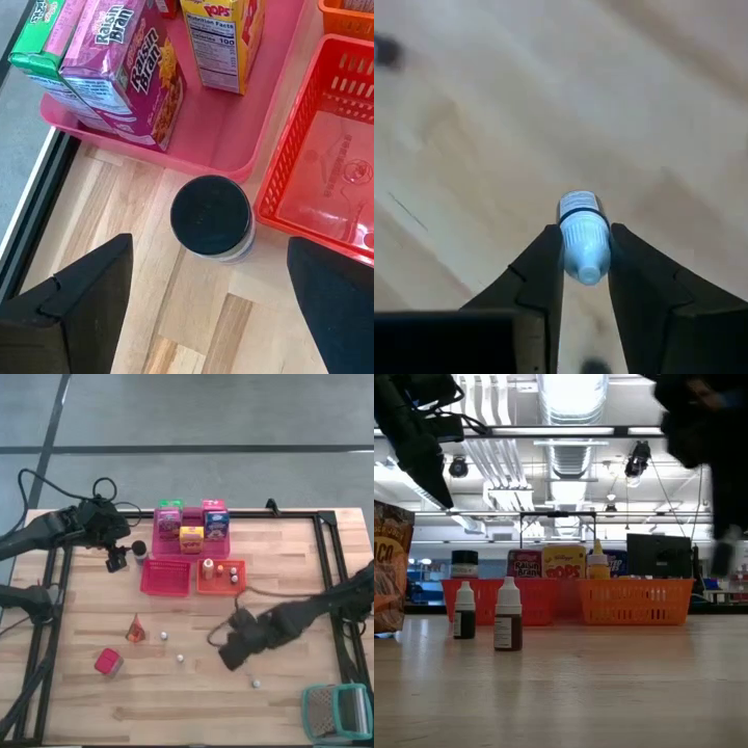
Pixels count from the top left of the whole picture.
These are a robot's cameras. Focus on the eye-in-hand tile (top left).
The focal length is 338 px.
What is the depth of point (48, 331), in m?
0.053
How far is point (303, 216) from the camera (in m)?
0.275
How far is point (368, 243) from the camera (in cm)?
25.9
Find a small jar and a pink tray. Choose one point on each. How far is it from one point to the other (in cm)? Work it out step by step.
Small jar: at (212, 217), depth: about 18.2 cm
Pink tray: at (204, 129), depth: about 31.6 cm
Difference across the image: about 7.2 cm
Depth difference = 31.6 - 18.2 = 13.4 cm
Straight-line distance = sqrt(difference across the image^2 + depth difference^2) = sqrt(7.2^2 + 13.4^2) = 15.2 cm
